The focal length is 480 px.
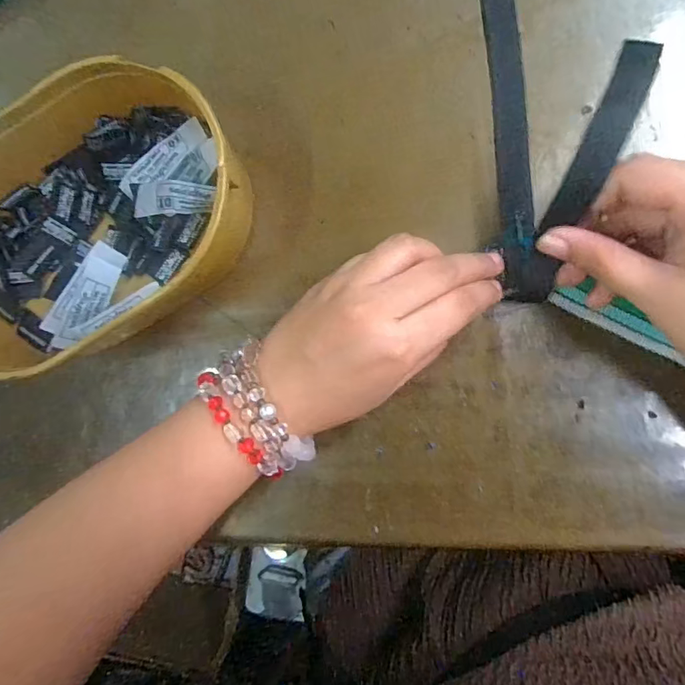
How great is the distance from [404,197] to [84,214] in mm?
192

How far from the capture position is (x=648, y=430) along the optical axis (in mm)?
253

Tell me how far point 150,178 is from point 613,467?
29.3 cm

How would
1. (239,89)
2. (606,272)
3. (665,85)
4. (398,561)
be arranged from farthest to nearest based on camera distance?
(398,561), (239,89), (665,85), (606,272)

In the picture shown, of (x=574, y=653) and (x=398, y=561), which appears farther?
(x=398, y=561)

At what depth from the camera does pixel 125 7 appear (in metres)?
0.299

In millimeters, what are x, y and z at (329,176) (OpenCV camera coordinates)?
(-7, -99, 279)

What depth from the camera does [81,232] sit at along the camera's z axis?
29.1 cm

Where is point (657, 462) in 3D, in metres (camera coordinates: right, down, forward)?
(0.162, 0.060, 0.252)

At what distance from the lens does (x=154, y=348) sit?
29.3 centimetres

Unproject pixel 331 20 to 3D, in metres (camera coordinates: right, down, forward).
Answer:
(-0.007, -0.197, 0.279)

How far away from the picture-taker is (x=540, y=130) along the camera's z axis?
0.257 metres

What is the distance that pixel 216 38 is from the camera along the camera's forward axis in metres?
0.293

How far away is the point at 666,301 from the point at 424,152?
14.7 centimetres

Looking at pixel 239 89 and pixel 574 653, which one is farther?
pixel 239 89

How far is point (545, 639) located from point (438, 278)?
8.06 inches

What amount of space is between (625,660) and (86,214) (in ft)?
1.240

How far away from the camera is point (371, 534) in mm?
276

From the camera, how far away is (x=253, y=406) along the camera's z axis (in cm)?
23.1

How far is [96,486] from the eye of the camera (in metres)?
0.231

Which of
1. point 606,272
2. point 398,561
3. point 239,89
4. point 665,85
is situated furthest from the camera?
point 398,561

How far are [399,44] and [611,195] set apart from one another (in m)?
0.158

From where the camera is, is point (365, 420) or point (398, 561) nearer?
point (365, 420)
